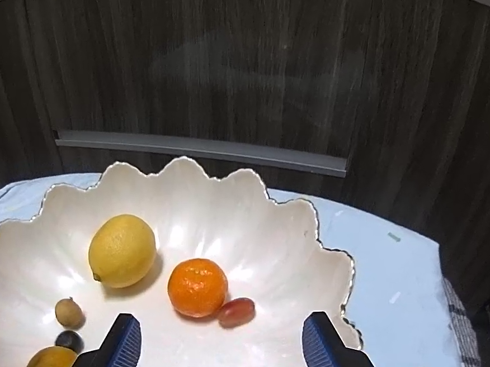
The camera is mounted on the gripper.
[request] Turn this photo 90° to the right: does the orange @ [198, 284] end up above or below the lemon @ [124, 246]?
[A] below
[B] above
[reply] A
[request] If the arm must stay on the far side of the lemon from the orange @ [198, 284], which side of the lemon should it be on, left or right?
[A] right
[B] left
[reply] B
